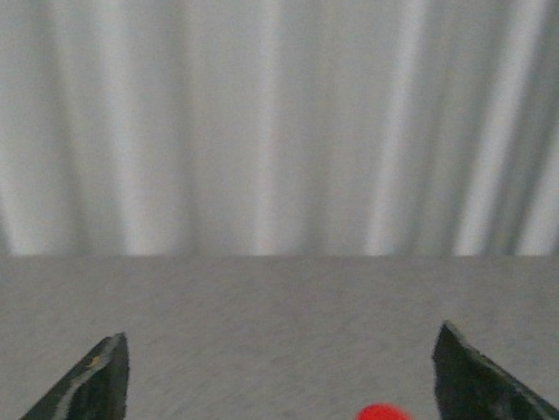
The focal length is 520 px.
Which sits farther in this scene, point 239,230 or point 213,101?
point 239,230

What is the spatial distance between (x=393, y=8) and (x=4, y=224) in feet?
1.713

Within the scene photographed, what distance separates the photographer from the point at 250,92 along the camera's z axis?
1.911 ft

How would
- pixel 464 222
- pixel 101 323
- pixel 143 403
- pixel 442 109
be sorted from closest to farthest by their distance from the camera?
pixel 143 403 → pixel 101 323 → pixel 442 109 → pixel 464 222

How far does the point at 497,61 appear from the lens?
59.6 centimetres

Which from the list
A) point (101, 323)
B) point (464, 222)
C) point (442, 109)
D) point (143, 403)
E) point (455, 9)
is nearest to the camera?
point (143, 403)

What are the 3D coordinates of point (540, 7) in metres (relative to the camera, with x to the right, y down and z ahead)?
(0.262, -0.204, 0.562)

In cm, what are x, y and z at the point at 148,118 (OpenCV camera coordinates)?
(-15.0, -10.4, 58.7)

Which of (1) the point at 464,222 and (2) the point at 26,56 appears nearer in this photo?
(2) the point at 26,56

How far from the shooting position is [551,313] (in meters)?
0.588

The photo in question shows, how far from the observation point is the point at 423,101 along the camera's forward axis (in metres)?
0.606

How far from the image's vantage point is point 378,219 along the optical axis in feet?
2.163

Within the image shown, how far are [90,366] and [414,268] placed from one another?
0.614m

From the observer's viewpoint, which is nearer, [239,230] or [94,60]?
[94,60]

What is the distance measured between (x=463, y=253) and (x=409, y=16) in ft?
1.004

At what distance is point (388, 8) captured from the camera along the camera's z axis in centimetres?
56.1

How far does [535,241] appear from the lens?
69.0 centimetres

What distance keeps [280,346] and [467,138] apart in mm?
334

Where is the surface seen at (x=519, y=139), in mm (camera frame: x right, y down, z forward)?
(280, -82, 644)

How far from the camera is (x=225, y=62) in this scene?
1.886 ft

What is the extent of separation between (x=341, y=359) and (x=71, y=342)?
273mm

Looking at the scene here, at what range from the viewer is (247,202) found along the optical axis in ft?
2.101

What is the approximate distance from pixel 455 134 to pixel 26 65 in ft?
1.639
